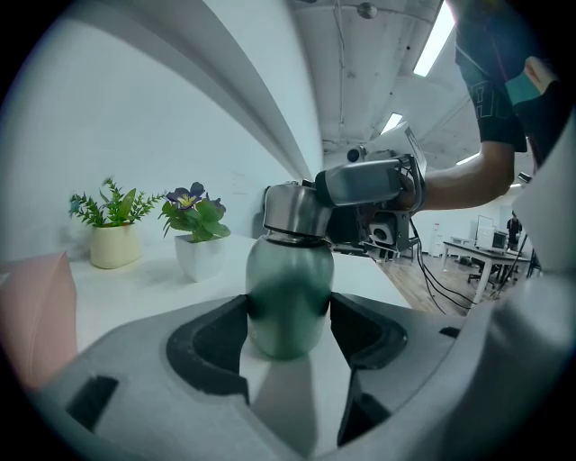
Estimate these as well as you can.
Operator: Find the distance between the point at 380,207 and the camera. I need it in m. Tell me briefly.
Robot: 0.152 metres from the camera.
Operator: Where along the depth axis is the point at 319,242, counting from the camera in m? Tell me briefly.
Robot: About 0.085 metres from the camera.
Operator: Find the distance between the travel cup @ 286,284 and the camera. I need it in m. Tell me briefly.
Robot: 0.072 metres, roughly.
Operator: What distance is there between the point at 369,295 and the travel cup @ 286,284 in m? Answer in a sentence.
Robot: The distance is about 0.199 metres.
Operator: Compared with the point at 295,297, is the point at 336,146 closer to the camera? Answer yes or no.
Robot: No
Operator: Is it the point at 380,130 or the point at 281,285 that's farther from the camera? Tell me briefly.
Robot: Probably the point at 380,130.
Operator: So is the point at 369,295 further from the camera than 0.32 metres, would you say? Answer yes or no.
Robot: No
